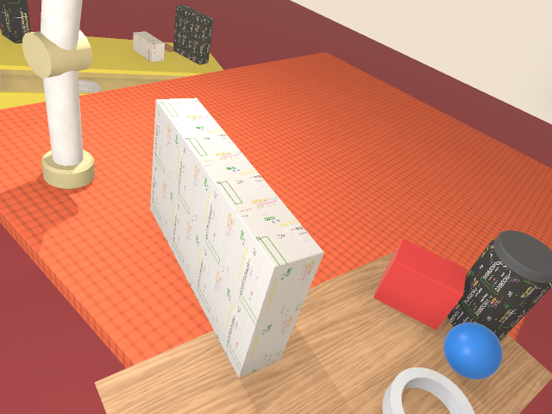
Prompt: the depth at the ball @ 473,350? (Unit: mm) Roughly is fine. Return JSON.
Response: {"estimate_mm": 498}

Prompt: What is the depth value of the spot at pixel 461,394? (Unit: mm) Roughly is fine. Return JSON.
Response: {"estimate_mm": 487}

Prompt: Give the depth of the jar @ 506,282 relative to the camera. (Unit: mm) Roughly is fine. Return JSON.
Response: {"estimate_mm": 514}

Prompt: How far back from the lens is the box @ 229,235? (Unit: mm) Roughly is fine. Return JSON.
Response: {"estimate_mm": 423}

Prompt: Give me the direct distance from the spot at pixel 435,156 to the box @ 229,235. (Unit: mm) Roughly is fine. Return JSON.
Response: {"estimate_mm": 748}

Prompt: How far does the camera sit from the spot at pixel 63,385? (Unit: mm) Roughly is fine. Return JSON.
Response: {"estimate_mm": 1249}

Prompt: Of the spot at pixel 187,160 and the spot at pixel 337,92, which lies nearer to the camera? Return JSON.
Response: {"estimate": "spot at pixel 187,160"}

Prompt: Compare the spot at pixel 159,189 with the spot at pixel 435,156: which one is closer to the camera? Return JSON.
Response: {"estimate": "spot at pixel 159,189"}

